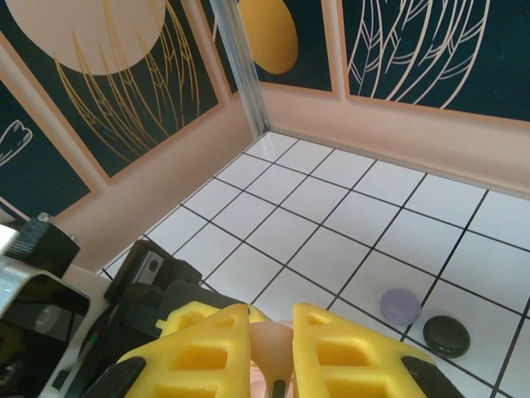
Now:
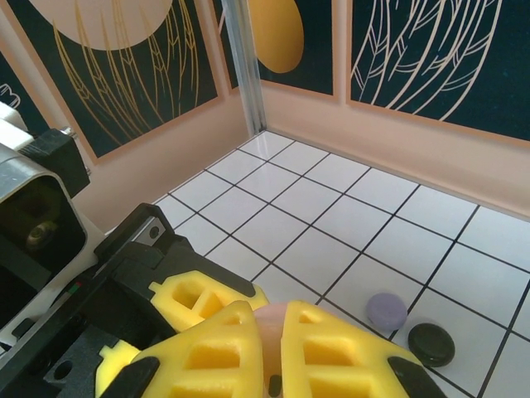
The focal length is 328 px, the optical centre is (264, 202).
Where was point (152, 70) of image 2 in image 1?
[153, 87]
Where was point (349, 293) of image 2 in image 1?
[363, 290]
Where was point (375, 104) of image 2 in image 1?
[375, 97]
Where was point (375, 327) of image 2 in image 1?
[390, 323]
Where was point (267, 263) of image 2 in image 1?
[281, 266]
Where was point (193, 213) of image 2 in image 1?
[206, 222]
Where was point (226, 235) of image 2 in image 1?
[239, 242]
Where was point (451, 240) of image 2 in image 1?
[461, 229]
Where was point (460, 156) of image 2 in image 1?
[464, 142]
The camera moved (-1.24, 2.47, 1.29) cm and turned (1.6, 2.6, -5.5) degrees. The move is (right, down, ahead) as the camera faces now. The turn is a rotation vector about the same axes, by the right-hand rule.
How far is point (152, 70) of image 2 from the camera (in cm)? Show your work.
Match in image 1: (153, 87)
Lens distortion: small
With the camera's turn undone = (153, 87) rotated by (-1.6, -2.6, 5.5) degrees = (149, 85)
Parallax in y = 85 - 70 = 15 px
Pixels from centre = 85 - 202 = -117 px
Depth = (focal length · move down - pixels from centre · move ahead) / parallax = (328 · 2.47 - (-117) · 1.29) / 15 = (810.16 - (-150.93)) / 15 = 961.09 / 15 = 64.1 cm
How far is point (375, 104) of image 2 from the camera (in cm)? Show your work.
Match in image 1: (375, 97)
Lens distortion: small
With the camera's turn undone = (375, 97) rotated by (-1.6, -2.6, 5.5) degrees = (367, 119)
Parallax in y = 119 - 104 = 15 px
Pixels from centre = 119 - 202 = -83 px
Depth = (focal length · move down - pixels from centre · move ahead) / parallax = (328 · 2.47 - (-83) · 1.29) / 15 = (810.16 - (-107.07)) / 15 = 917.23 / 15 = 61.1 cm
